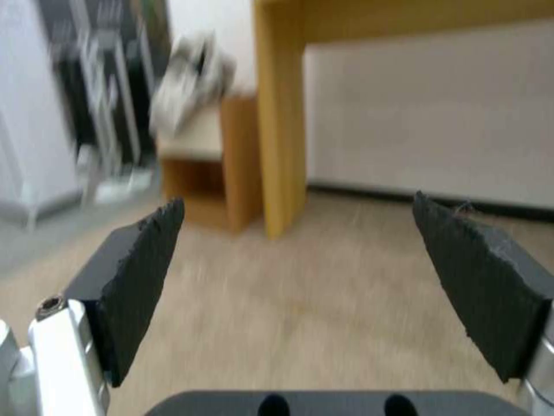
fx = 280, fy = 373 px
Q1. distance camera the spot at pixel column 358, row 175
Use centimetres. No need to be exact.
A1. ~142 cm.

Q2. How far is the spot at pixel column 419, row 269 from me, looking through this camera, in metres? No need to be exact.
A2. ~0.95 m.

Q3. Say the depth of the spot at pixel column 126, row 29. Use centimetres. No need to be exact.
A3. ~217 cm.

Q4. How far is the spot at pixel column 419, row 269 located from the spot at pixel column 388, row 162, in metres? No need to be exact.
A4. ~0.50 m.

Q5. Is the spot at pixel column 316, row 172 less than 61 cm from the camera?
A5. No.

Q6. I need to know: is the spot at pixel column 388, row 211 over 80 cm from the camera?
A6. Yes.

